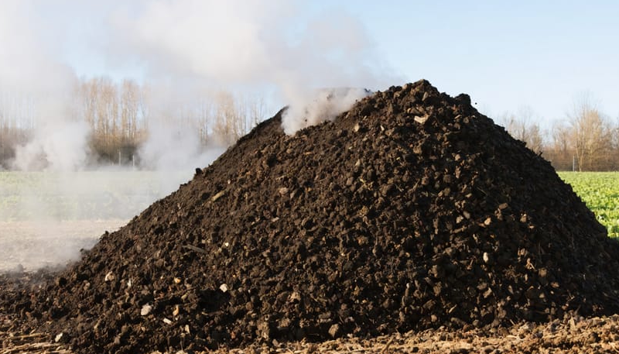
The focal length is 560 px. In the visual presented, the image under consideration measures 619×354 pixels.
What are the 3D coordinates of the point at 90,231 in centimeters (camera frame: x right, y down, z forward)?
(-426, 107, 1076)

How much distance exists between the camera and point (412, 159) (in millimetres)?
5095

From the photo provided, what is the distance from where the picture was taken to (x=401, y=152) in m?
5.15

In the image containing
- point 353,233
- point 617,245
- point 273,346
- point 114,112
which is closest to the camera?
point 273,346

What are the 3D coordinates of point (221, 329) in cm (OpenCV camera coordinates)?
(-64, 111, 403)

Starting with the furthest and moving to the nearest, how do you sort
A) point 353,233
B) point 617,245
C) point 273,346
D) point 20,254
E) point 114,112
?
point 114,112
point 20,254
point 617,245
point 353,233
point 273,346

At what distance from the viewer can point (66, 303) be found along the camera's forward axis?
4985 millimetres

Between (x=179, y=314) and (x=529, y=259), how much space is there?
2.74 m

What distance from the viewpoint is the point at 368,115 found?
5.87 m

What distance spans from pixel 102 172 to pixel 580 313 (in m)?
22.5

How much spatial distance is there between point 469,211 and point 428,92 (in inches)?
67.7

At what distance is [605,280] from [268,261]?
111 inches

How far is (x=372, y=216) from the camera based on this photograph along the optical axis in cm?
467

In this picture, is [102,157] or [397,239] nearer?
[397,239]

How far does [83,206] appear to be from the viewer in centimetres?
1588

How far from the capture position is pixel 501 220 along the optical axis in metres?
4.63

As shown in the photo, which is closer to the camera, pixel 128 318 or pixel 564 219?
pixel 128 318

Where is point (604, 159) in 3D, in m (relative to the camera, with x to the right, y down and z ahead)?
(27.53, -1.66, 52.29)

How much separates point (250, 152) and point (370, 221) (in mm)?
2158

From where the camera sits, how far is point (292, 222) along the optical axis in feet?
15.6

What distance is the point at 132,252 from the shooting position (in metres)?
5.33

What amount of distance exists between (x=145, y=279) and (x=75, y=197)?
14471 millimetres
